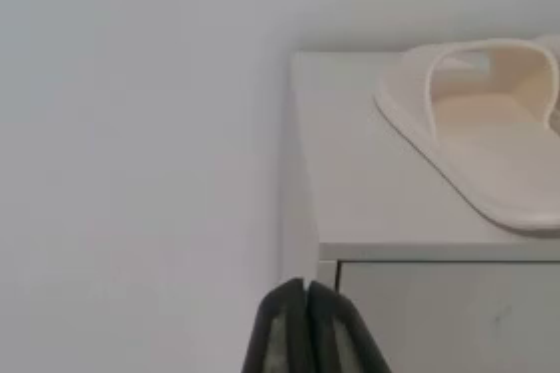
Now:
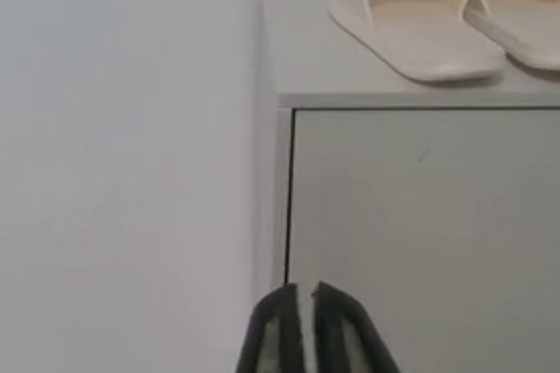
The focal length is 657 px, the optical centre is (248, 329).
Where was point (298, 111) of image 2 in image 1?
[344, 263]
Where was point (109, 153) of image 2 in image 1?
[110, 232]
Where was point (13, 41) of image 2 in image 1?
[0, 108]
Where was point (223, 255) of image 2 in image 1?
[239, 343]
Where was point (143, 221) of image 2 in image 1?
[148, 305]
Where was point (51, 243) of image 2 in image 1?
[44, 326]
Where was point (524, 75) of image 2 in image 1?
out of view
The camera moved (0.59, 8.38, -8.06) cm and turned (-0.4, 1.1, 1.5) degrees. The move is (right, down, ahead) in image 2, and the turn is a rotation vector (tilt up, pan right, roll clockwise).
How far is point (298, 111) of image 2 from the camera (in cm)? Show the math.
Same point in image 1: (344, 263)
Lens distortion: small
Without the rotation = (344, 263) rotated by (0.4, -1.1, -1.5) degrees = (329, 256)
Parallax in y = 256 - 111 = 145 px
Pixels from centre = 256 - 329 = -73 px
Depth = (focal length × move down - pixels from centre × move ahead) / parallax = (657 × 8.38 - (-73) × (-8.06)) / 145 = (5505.66 - 588.38) / 145 = 4917.28 / 145 = 33.9 cm
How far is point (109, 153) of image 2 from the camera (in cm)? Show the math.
Same point in image 1: (110, 232)
Lens distortion: small
Without the rotation = (110, 232) rotated by (0.4, -1.1, -1.5) degrees = (94, 231)
Parallax in y = 231 - 153 = 78 px
Pixels from centre = 231 - 329 = -98 px
Depth = (focal length × move down - pixels from centre × move ahead) / parallax = (657 × 8.38 - (-98) × (-8.06)) / 78 = (5505.66 - 789.88) / 78 = 4715.78 / 78 = 60.5 cm
